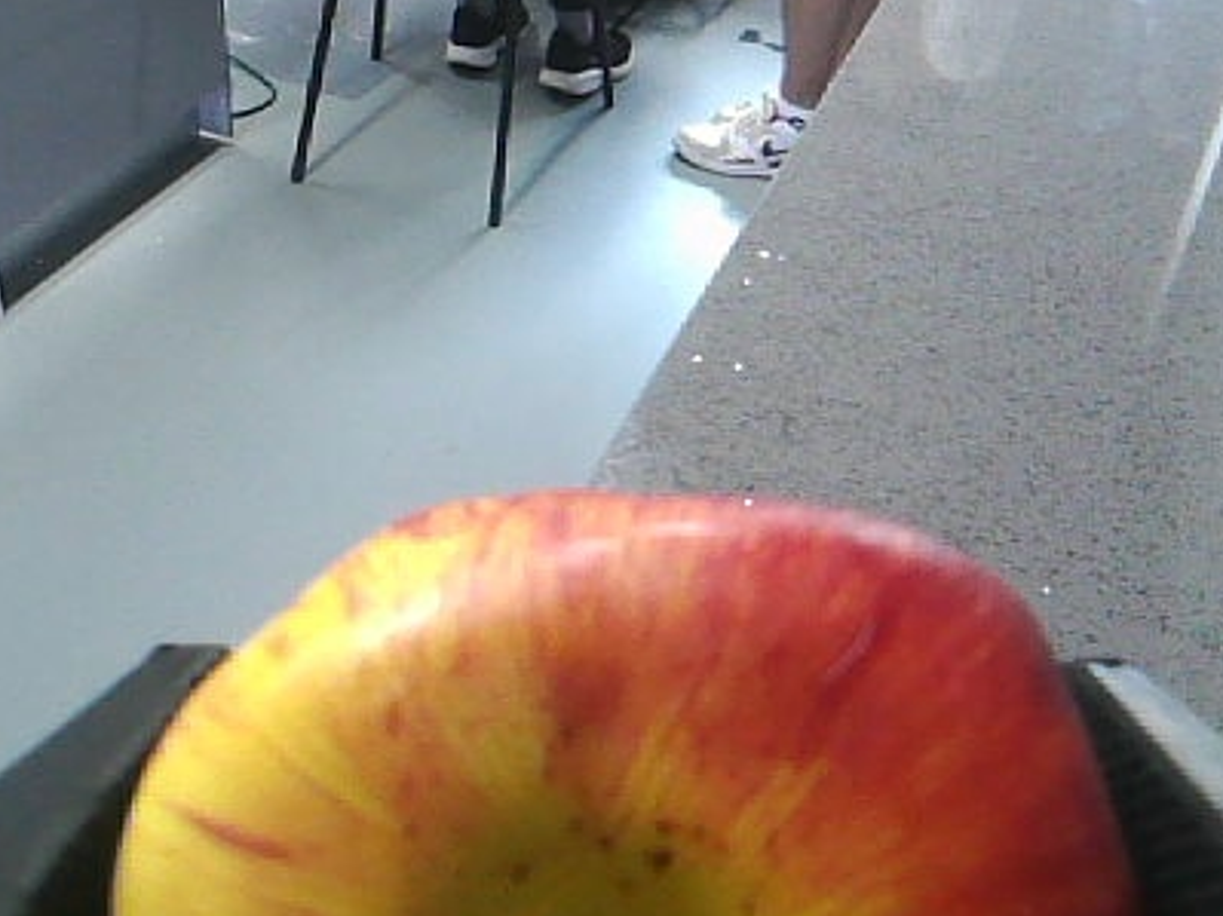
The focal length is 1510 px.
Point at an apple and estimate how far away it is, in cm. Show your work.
Pixel: (617, 828)
Edges: (127, 828), (1117, 828)
Size in pixels = 1117 - 127 = 990 px
Real size ~ 6.2 cm
Depth = focal length * real size / size in pixels = 1510 * 6.2 / 990 = 9.5 cm
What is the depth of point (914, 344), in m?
0.849
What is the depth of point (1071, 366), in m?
0.847
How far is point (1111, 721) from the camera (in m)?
0.109
